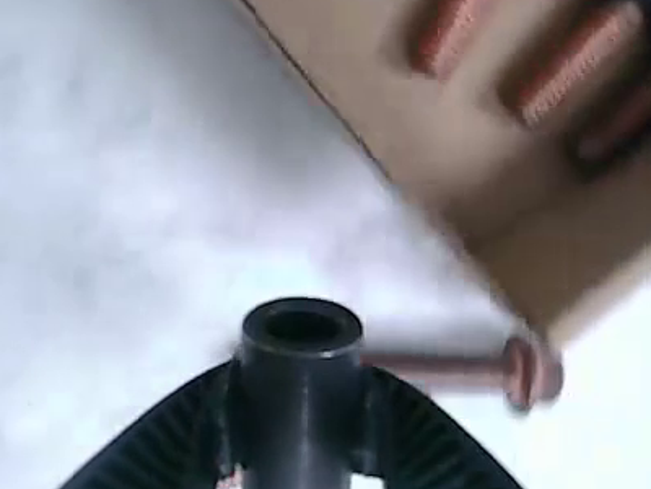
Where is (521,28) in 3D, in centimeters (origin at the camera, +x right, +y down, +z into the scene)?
(4.1, -4.5, 15.8)

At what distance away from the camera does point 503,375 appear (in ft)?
0.56

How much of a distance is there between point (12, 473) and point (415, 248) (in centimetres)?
10.6

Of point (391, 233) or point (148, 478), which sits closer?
point (148, 478)

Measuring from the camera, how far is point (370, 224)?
0.541ft

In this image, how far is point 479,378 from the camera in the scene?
0.17 metres

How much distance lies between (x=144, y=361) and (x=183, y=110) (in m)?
0.06

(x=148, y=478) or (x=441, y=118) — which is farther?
(x=441, y=118)

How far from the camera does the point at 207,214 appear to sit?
16.0 centimetres

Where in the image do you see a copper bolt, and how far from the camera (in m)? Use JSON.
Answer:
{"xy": [459, 369], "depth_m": 0.171}

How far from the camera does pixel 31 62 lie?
0.495 ft

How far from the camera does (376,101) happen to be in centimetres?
15.9

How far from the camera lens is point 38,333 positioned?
0.16 metres

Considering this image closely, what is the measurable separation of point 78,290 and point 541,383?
108mm

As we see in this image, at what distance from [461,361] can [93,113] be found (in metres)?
0.10

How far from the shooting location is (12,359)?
0.16 meters

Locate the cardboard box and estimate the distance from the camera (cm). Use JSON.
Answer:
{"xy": [324, 44], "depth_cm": 15.6}

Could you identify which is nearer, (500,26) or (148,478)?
(148,478)

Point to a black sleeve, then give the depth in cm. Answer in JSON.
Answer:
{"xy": [300, 429], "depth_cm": 11.5}

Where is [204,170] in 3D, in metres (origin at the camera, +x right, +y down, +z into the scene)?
(-0.026, -0.016, 0.159)
